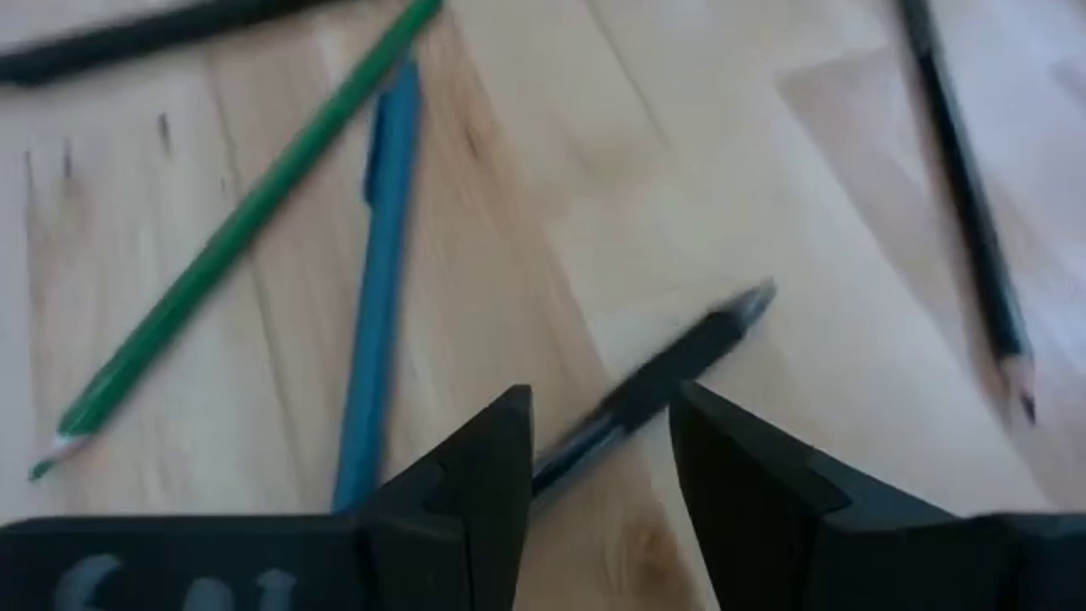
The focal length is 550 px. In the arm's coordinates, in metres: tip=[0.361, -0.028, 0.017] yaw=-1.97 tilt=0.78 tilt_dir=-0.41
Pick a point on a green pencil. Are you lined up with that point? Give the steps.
Green pencil: at (95, 404)
Going straight down, the gripper lands at: (590, 432)
Offset right in the image ≈ -0.121 m
Offset up in the image ≈ 0.007 m
Image right, in the arm's axes = (cos(yaw), sin(yaw)) = (cos(-1.97), sin(-1.97)) = (-0.389, -0.921)
Image up, in the arm's axes = (-sin(yaw), cos(yaw)) = (0.921, -0.389)
Move = offset right · image right + offset up · image up = -0.121 · (-0.389, -0.921) + 0.007 · (0.921, -0.389) = (0.054, 0.109) m
Target = tip + move = (0.361, -0.028) + (0.054, 0.109) = (0.415, 0.081) m
Distance to move = √(0.054² + 0.109²) = 0.122 m
Lined up (within 0.02 m)? 0.122 ≥ 0.02, so no
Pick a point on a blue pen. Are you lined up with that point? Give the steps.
Blue pen: at (386, 184)
Going straight down, the gripper lands at: (590, 432)
Offset right in the image ≈ -0.057 m
Offset up in the image ≈ 0.070 m
Image right, in the arm's axes = (cos(yaw), sin(yaw)) = (cos(-1.97), sin(-1.97)) = (-0.389, -0.921)
Image up, in the arm's axes = (-sin(yaw), cos(yaw)) = (0.921, -0.389)
Move = offset right · image right + offset up · image up = -0.057 · (-0.389, -0.921) + 0.070 · (0.921, -0.389) = (0.087, 0.025) m
Target = tip + move = (0.361, -0.028) + (0.087, 0.025) = (0.448, -0.003) m
Distance to move = √(0.087² + 0.025²) = 0.091 m
Lined up (within 0.02 m)? 0.091 ≥ 0.02, so no
